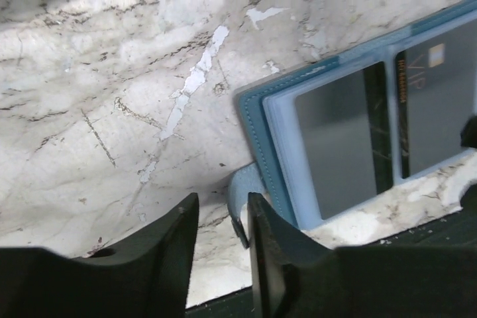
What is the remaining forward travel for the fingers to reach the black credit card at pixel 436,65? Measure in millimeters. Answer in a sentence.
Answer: The black credit card at pixel 436,65 lies ahead of the gripper tips, along the gripper axis, by 62 mm.
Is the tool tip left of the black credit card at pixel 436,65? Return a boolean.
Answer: true
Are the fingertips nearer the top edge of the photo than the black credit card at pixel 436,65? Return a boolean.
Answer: False.
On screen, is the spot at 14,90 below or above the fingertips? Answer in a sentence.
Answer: In the photo, the spot at 14,90 is above the fingertips.
